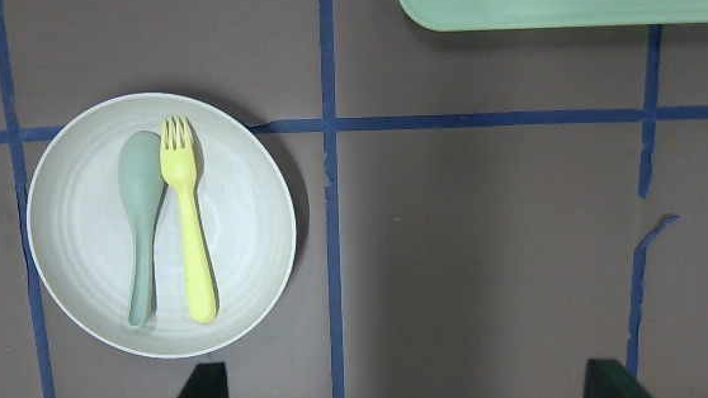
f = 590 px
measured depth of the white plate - 46.3 cm
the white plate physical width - 20.0 cm
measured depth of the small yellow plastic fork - 43.9 cm
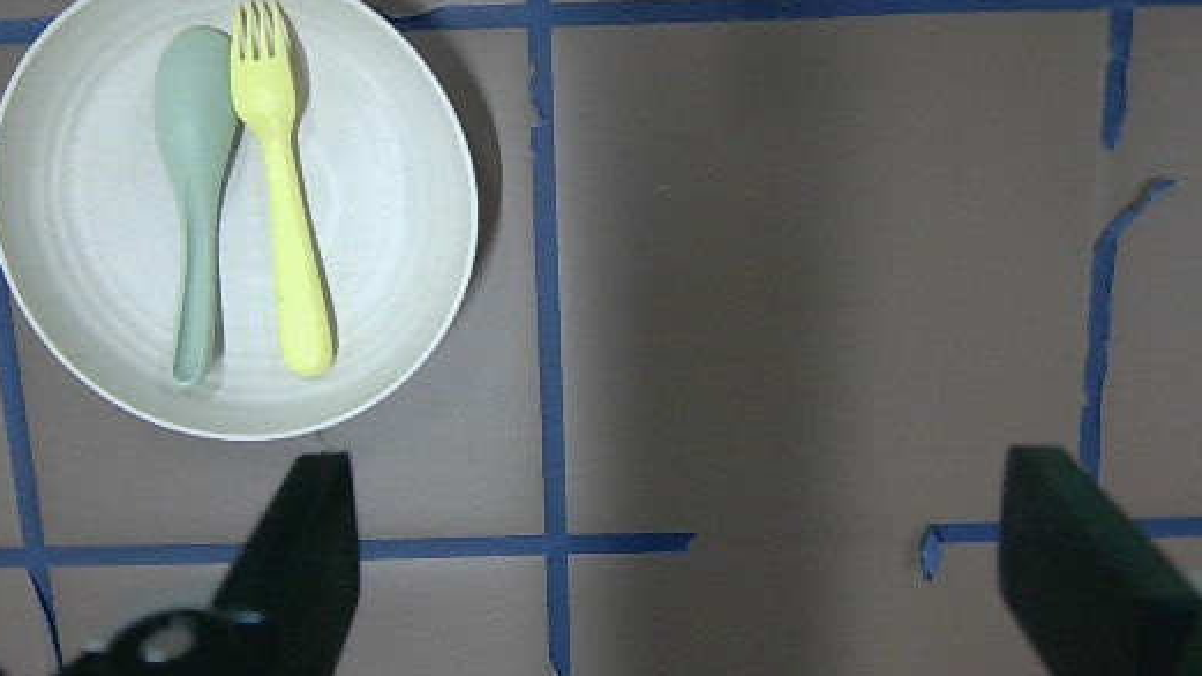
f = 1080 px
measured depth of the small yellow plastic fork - 43.8 cm
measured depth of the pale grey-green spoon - 44.4 cm
